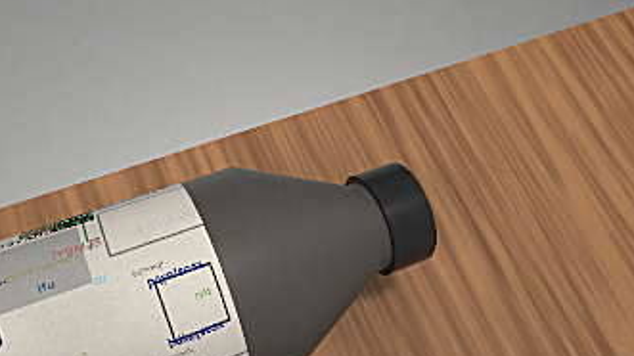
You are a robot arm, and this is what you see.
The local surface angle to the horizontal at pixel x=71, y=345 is 18°.
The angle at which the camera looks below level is 63°.
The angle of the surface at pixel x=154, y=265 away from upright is 87°.
